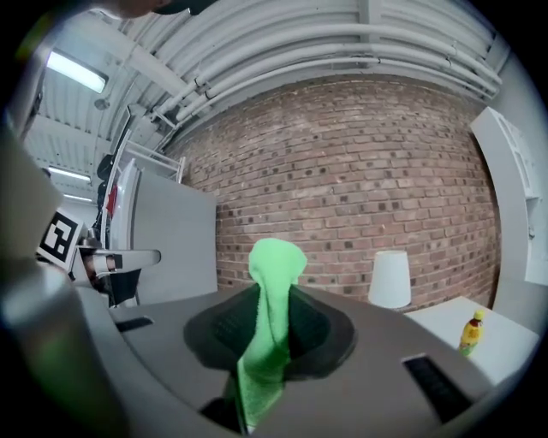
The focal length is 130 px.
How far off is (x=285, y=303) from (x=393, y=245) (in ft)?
2.414

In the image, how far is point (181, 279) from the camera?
21.13 inches

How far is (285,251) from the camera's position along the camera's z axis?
108 mm

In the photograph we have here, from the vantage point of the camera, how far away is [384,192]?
0.560 metres

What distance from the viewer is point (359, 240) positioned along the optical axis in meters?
0.583

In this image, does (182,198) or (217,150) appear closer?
(182,198)

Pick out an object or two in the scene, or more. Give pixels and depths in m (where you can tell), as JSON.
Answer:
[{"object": "cloth", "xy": [272, 268], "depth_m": 0.101}, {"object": "bottle", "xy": [468, 333]}]

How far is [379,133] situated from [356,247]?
0.726 metres

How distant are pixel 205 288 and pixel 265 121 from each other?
4.142 feet

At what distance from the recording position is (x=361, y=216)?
1.944ft

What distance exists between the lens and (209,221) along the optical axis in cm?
77.1

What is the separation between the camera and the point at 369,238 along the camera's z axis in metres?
0.566

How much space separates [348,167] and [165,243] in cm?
101.7

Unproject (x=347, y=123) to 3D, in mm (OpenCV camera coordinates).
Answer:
(466, -621, 665)

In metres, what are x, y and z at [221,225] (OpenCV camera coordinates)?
(-0.391, 0.049, 0.887)

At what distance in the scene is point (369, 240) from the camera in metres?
0.565

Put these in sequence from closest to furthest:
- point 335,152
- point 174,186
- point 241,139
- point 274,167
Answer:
point 174,186
point 335,152
point 274,167
point 241,139

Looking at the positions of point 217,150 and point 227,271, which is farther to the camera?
point 217,150
